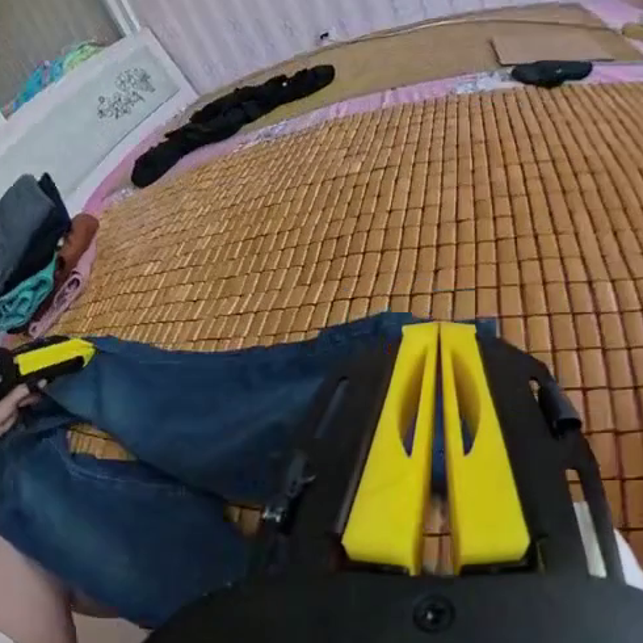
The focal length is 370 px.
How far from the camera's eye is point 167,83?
147.8cm

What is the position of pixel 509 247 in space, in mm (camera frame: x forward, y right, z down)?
(317, 177, -73)

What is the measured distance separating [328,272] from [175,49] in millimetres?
1758

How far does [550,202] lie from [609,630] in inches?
15.66

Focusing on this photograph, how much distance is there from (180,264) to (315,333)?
33.8cm

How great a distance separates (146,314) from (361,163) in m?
0.397

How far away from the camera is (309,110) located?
0.804m

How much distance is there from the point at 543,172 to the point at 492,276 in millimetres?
175

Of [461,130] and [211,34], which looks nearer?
[461,130]

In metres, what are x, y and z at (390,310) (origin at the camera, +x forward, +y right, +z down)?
(0.344, 0.064, -0.011)

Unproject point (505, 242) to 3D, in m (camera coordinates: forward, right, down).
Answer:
(0.324, 0.177, -0.080)

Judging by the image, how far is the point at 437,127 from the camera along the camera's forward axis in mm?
513

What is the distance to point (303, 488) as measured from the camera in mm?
72

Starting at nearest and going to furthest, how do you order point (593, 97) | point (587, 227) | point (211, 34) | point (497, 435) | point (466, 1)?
point (497, 435)
point (587, 227)
point (593, 97)
point (466, 1)
point (211, 34)

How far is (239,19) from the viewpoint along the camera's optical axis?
4.265 feet

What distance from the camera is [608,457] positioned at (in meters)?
0.181

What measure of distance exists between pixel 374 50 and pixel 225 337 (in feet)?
3.420

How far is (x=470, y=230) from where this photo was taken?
35.4 cm

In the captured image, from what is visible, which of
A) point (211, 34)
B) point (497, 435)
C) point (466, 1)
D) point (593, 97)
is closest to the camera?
point (497, 435)

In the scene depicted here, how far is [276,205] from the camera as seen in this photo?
0.562 meters

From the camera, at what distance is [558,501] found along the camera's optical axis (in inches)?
2.11

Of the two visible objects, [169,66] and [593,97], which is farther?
[169,66]
